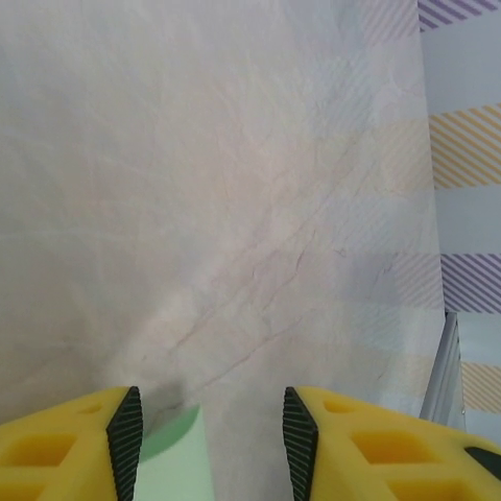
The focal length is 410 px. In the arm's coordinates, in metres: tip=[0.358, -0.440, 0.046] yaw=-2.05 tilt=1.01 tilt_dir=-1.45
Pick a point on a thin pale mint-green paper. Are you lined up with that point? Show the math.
Thin pale mint-green paper: at (173, 470)
Where the gripper would land if it went straight down: (138, 389)
Offset right in the picture ~ 0.013 m
Offset up in the picture ~ -0.026 m
Picture right, in the arm's axes = (cos(yaw), sin(yaw)) = (cos(-2.05), sin(-2.05)) = (-0.461, -0.887)
Picture up, in the arm's axes = (-sin(yaw), cos(yaw)) = (0.887, -0.461)
Move = offset right * picture right + offset up * picture up = 0.013 * (-0.461, -0.887) + (-0.026) * (0.887, -0.461) = (-0.029, 0.000) m
Goal = tip + move = (0.358, -0.440) + (-0.029, 0.000) = (0.329, -0.440) m
Length of the move = sqrt((-0.029)**2 + 0.000**2) = 0.029 m
Lined up (within 0.02 m)? 0.029 >= 0.02, so no
